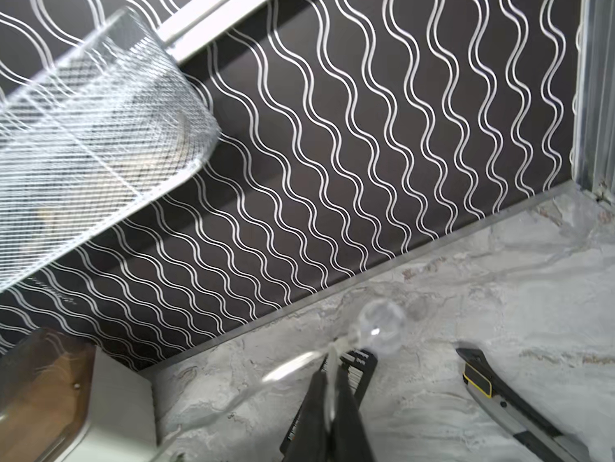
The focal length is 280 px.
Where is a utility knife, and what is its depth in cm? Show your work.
Location: (504, 396)
Edge pixels: (514, 438), (539, 412)
Span in pixels = sqrt((539 - 514)**2 + (438 - 412)**2) = 36 px
Actual span ~ 3.2 cm
Distance = focal length * actual span / span in pixels = 280 * 3.2 / 36 = 24.9 cm
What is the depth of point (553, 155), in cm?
42.2
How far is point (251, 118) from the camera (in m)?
0.364
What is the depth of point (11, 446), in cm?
32.5
